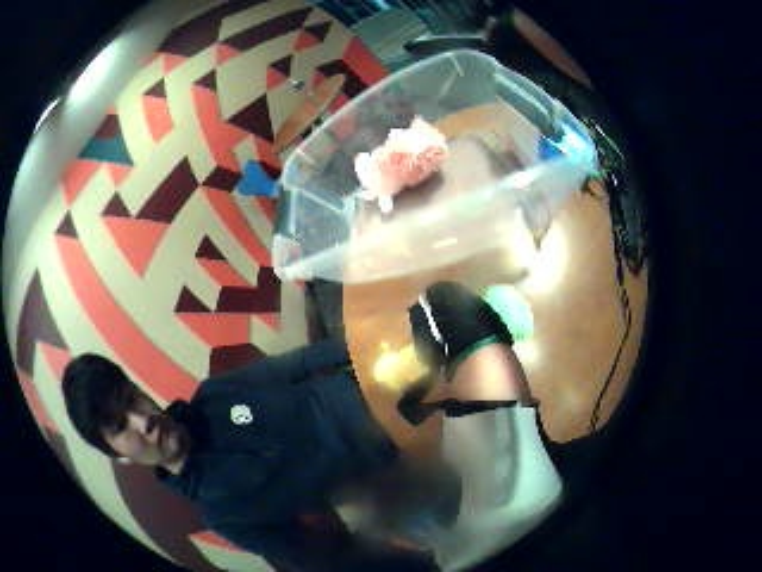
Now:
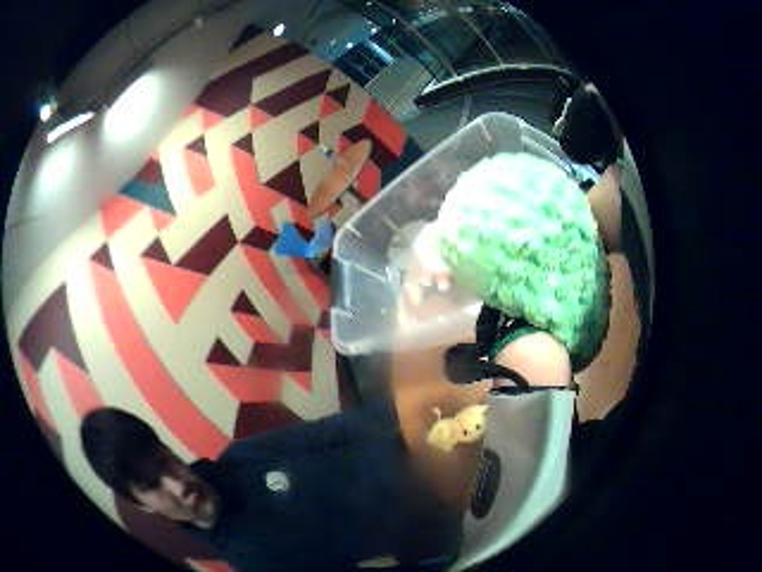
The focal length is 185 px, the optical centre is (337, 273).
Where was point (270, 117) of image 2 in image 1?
[237, 53]
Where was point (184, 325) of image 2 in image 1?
[150, 278]
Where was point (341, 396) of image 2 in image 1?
[310, 336]
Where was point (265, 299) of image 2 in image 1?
[229, 241]
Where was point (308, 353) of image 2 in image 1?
[276, 294]
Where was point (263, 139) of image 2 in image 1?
[227, 76]
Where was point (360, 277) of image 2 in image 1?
[307, 204]
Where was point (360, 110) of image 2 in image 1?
[340, 47]
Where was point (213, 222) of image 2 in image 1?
[172, 166]
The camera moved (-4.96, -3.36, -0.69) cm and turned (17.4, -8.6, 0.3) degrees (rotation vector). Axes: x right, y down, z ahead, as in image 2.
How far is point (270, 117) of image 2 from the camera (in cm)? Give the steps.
In image 1: (237, 53)
Lens distortion: too large to triangulate
Depth by eye ≈ 169.2 cm
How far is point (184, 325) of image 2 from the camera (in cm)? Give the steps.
In image 1: (150, 278)
Lens distortion: too large to triangulate
Depth by eye ≈ 95.0 cm
